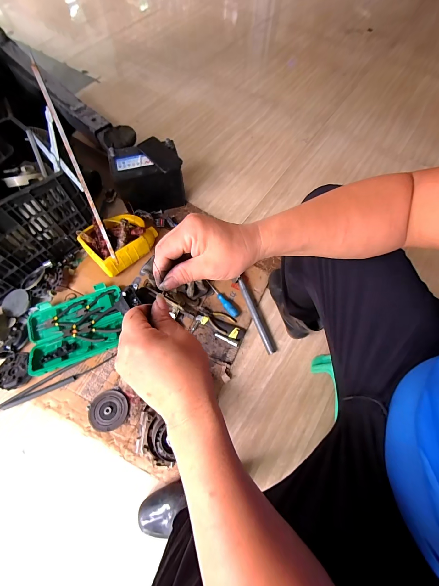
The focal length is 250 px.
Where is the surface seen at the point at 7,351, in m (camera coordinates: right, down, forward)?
(-0.639, 0.175, 0.743)

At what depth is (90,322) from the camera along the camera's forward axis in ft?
2.554

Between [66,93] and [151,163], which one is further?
[66,93]

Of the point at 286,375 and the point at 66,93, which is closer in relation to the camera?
the point at 286,375

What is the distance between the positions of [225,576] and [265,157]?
1300 millimetres

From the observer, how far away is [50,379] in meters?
0.738

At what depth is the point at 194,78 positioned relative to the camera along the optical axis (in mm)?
1383

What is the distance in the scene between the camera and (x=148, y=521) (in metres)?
0.597

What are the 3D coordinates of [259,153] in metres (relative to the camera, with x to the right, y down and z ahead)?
(0.190, -0.661, 1.168)

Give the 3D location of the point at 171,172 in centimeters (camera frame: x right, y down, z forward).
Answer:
(-15.9, -39.7, 81.5)

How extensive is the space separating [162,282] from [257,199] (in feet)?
2.928

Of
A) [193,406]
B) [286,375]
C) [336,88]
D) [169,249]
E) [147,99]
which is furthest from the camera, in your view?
[336,88]

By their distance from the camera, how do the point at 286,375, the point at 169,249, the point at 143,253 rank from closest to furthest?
the point at 169,249, the point at 286,375, the point at 143,253

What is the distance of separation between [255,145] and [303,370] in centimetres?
104.0

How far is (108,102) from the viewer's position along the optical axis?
4.067ft

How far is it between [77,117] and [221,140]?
625mm

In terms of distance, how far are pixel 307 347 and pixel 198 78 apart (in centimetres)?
157.7

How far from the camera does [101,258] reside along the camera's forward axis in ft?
2.620

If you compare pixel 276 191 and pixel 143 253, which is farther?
pixel 276 191

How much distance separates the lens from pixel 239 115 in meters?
1.296

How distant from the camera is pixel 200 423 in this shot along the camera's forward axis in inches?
8.06

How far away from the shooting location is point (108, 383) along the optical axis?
2.437 feet

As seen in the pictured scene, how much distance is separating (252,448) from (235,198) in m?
0.901
